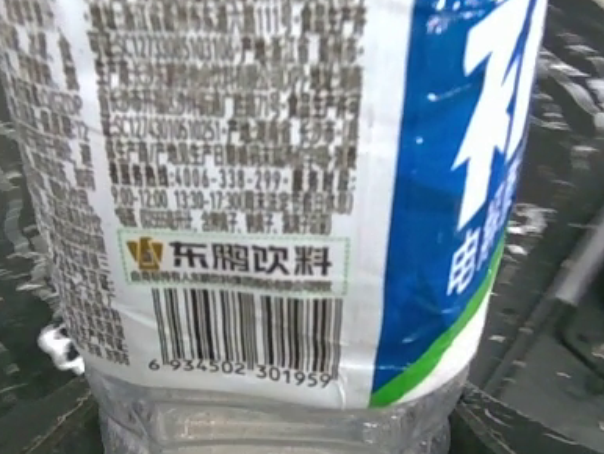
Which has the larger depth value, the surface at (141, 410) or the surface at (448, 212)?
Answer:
the surface at (141, 410)
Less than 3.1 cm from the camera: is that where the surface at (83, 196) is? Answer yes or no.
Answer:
no
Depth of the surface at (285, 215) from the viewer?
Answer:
6.3 cm
